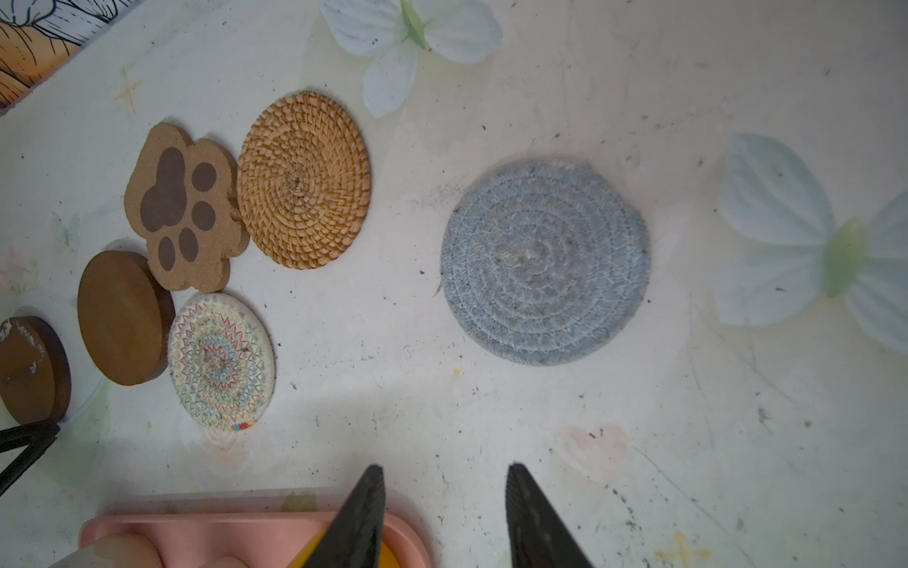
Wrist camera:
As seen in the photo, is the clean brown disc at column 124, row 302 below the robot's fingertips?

no

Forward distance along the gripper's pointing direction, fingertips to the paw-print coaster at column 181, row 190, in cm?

19.5

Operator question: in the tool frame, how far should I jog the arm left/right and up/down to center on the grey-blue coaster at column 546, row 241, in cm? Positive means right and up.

(5.7, 3.7)

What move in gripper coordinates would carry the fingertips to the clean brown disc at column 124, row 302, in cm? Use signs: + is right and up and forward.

(-26.8, -3.4, 18.1)

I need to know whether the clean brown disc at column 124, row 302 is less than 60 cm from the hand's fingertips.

yes

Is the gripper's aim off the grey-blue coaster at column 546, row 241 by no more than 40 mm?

no

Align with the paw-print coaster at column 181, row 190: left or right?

left

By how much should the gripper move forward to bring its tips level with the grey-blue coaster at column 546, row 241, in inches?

4.1

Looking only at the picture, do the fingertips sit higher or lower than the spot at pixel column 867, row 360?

lower

